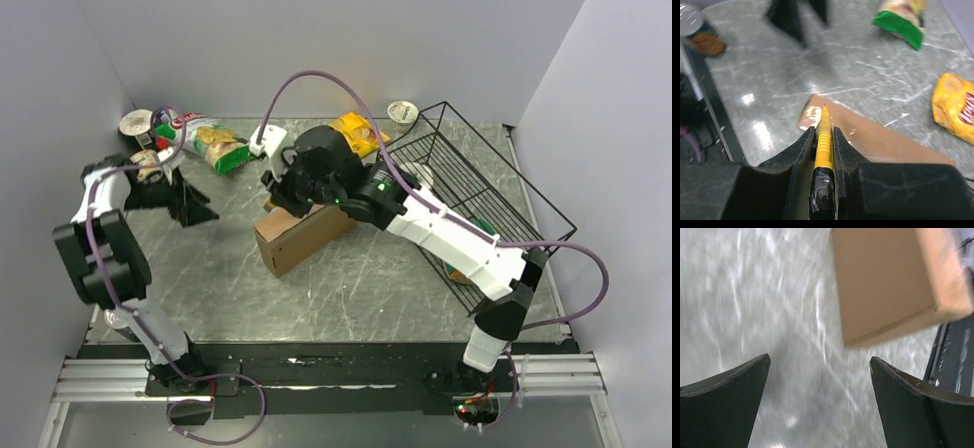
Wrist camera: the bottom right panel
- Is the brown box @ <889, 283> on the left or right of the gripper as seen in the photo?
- Right
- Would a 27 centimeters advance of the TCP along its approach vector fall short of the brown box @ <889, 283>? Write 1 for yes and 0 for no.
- 0
